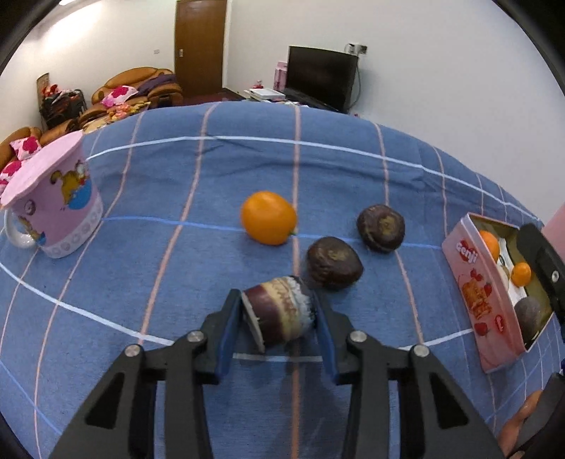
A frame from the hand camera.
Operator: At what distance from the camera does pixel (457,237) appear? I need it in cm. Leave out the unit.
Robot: 15.4
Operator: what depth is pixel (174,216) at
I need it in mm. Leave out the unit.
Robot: 162
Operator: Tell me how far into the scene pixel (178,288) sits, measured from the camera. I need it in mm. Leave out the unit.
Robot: 124
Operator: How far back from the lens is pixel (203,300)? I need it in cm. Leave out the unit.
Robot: 12.2
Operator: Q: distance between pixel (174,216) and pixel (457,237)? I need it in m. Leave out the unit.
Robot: 0.258
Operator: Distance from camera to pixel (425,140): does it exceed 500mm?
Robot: yep
